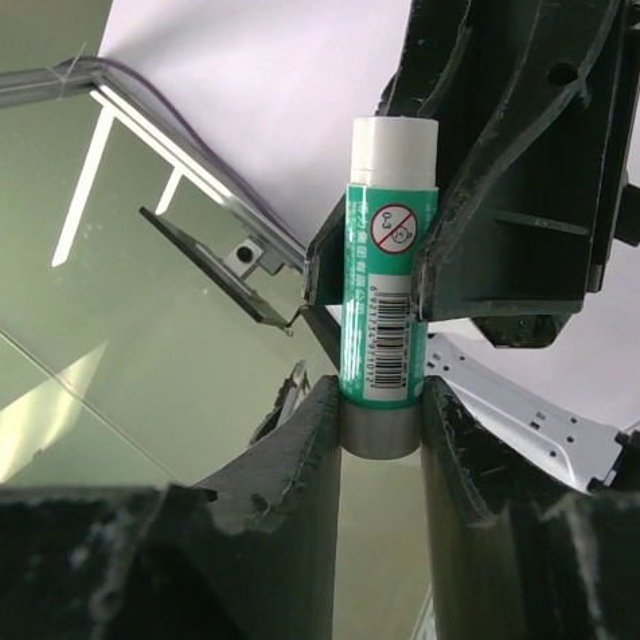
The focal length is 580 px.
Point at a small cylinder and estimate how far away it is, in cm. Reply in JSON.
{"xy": [393, 192], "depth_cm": 11.7}
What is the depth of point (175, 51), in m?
0.783
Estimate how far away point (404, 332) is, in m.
0.123
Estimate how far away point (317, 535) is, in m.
0.092
